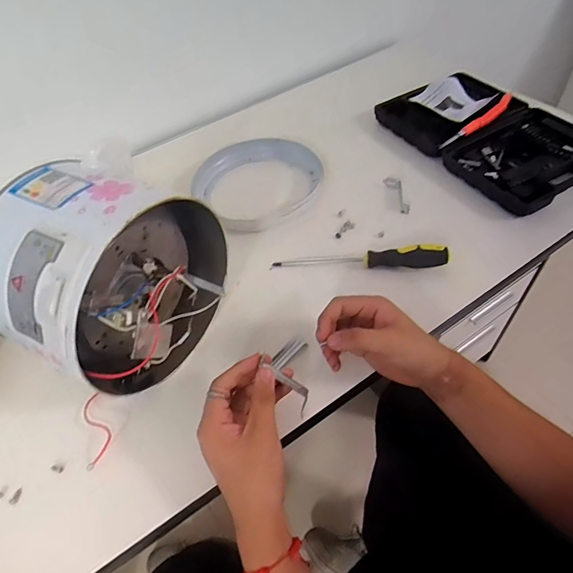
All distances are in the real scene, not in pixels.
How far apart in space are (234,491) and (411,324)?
22.9cm

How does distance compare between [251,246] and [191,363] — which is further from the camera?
[251,246]

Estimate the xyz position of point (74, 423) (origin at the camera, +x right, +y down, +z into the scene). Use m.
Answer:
(-0.230, 0.148, 0.449)

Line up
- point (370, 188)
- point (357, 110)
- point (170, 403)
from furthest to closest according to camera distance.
point (357, 110)
point (370, 188)
point (170, 403)

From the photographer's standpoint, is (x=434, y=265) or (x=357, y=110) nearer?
(x=434, y=265)

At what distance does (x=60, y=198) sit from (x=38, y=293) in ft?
0.284

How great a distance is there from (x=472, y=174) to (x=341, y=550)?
79.8cm

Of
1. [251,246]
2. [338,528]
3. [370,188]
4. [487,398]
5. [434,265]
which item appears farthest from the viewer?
[338,528]

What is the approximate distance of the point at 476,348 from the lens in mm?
1065

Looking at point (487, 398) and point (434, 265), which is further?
point (434, 265)

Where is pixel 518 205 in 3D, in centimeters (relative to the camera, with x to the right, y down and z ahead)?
(31.8, -11.1, 56.7)

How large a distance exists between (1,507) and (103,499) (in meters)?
0.095

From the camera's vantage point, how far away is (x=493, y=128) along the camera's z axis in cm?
66.3

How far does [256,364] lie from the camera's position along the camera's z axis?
1.292 feet

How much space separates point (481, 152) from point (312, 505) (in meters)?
0.885

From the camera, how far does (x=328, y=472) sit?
3.403 feet

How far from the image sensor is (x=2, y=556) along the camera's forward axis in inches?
15.27

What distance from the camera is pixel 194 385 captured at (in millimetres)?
471

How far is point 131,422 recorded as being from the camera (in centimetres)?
44.8

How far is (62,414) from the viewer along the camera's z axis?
0.455 metres

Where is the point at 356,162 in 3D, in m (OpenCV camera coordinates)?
(0.117, -0.208, 0.692)

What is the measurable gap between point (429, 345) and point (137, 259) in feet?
0.983

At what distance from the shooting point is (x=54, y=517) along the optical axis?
0.410 m
